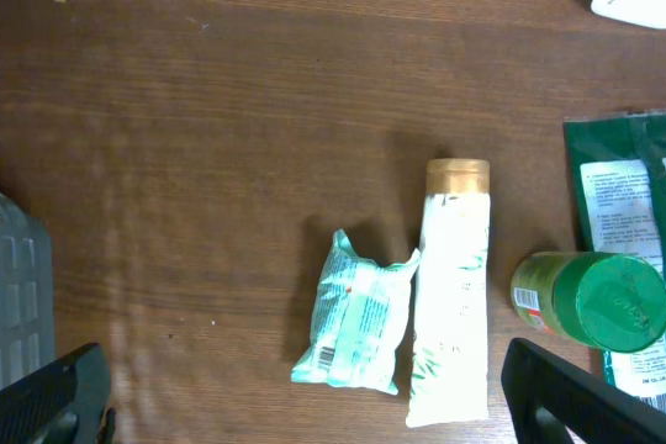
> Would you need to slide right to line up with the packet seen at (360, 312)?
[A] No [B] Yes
B
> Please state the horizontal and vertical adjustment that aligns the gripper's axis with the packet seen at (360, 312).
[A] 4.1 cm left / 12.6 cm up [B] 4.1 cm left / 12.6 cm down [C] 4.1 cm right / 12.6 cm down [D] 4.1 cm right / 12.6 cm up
C
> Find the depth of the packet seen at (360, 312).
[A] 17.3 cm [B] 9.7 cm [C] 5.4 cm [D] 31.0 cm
D
